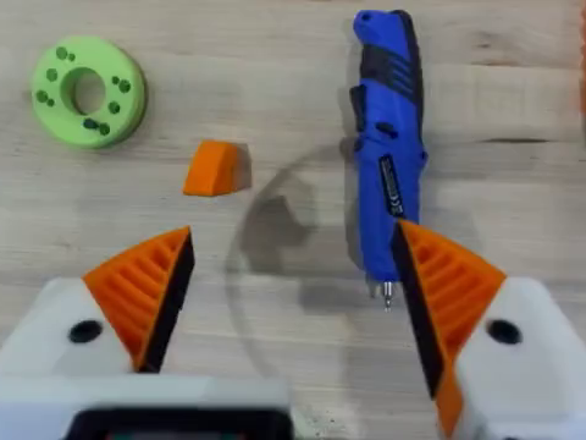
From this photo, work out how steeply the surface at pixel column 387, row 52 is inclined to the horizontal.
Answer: 10 deg
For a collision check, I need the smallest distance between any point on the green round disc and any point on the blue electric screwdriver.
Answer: 16.3 cm
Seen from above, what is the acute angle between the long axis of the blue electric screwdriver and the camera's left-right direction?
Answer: 87 deg
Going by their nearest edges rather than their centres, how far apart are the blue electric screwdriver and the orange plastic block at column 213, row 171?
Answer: 9.0 cm
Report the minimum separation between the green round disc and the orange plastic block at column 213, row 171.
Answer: 6.7 cm
